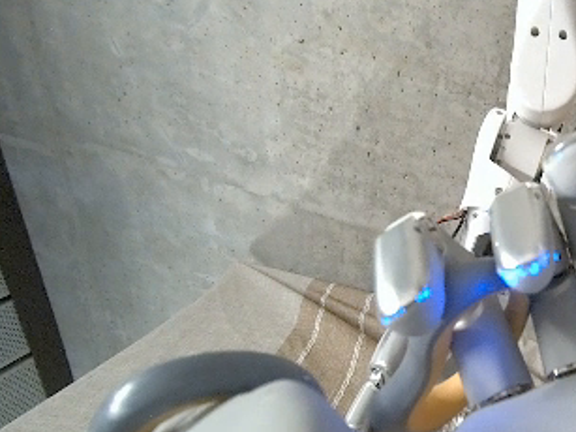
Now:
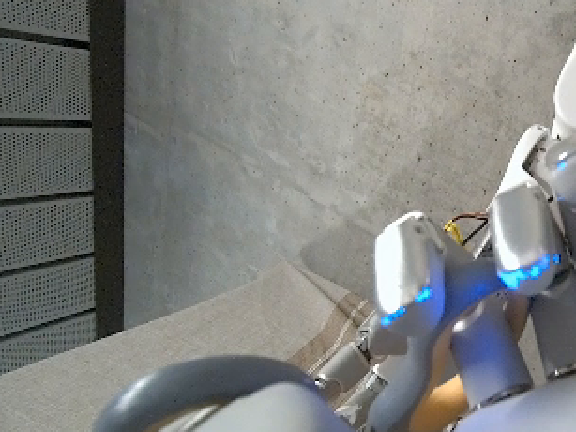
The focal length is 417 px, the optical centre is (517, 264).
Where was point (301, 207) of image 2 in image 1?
[239, 202]
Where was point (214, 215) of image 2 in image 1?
[142, 228]
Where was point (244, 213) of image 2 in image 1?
[176, 219]
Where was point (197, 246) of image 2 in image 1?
[131, 265]
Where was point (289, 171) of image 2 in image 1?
[216, 166]
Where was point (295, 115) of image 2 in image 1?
[207, 103]
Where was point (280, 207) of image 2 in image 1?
[215, 206]
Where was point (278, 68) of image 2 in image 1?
[174, 52]
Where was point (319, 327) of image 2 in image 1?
[292, 322]
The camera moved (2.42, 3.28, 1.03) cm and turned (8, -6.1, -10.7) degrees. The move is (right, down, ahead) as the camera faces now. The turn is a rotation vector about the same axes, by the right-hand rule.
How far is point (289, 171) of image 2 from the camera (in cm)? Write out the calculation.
In image 1: (216, 166)
Lens distortion: small, but non-square pixels can throw off triangulation
Estimated depth ~ 112.3 cm
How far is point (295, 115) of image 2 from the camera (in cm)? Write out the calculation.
In image 1: (207, 103)
Lens distortion: small, but non-square pixels can throw off triangulation
Estimated depth ~ 107.3 cm
